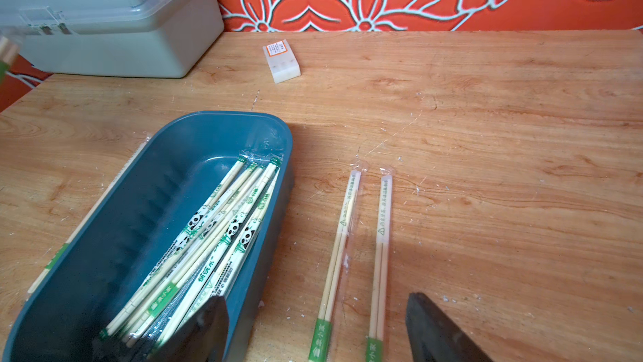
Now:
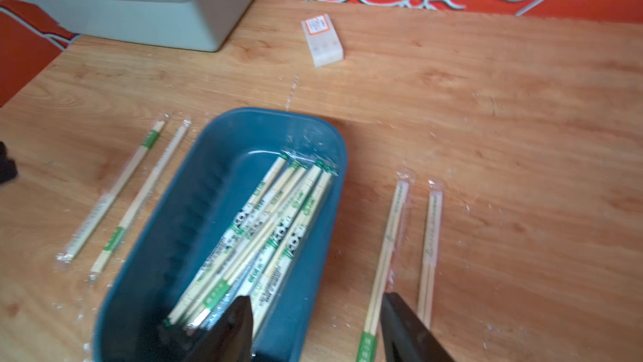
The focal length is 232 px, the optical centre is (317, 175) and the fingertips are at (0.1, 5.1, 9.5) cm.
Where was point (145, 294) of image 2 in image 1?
[84, 306]
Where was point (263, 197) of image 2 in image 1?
[220, 198]
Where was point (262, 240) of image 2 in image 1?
[216, 239]
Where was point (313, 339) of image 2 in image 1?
[266, 335]
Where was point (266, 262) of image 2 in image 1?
[217, 260]
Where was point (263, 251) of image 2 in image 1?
[215, 249]
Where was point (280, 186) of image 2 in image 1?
[237, 186]
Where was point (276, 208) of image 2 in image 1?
[231, 207]
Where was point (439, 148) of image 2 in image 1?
[389, 139]
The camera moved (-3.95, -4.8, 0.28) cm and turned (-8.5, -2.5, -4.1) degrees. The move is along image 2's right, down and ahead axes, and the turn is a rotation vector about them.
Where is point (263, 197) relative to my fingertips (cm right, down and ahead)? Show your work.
In image 1: (220, 198)
Lens distortion: small
Without the rotation = (220, 198) rotated by (8.5, 2.5, 4.1) degrees = (232, 157)
Parallax in y = 157 - 197 = -40 px
Pixels from centre = 157 - 175 = -18 px
Depth = (focal length · move down - pixels from centre · move ahead) / parallax = (232 · (-4.8) - (-18) · 0.28) / (-40) = (-1113.6 - (-5.04)) / (-40) = -1108.56 / (-40) = 27.7 cm
Right of the camera = (x - centre x) · depth / focal length = (263 - 317) · 27.7 / 232 = -6.4 cm
Down from the camera = (y - centre y) · depth / focal length = (197 - 175) · 27.7 / 232 = 2.6 cm
Offset = (right, down, depth) - fingertips = (-6.4, 2.6, 27.7) - (0.1, 5.1, 9.5) = (-6.5, -2.5, 18.2) cm
Between the fingers? no
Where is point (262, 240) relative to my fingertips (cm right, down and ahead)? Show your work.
In image 1: (216, 239)
Lens distortion: small
Without the rotation = (216, 239) rotated by (8.5, 2.5, 4.1) degrees = (227, 196)
Parallax in y = 196 - 240 = -44 px
Pixels from centre = 196 - 175 = 21 px
Depth = (focal length · move down - pixels from centre · move ahead) / parallax = (232 · (-4.8) - 21 · 0.28) / (-44) = (-1113.6 - 5.88) / (-44) = -1119.48 / (-44) = 25.4 cm
Right of the camera ≈ -6.0 cm
Down from the camera ≈ 6.7 cm
Offset = (right, down, depth) - fingertips = (-6.0, 6.7, 25.4) - (0.1, 5.1, 9.5) = (-6.1, 1.6, 15.9) cm
Between the fingers? no
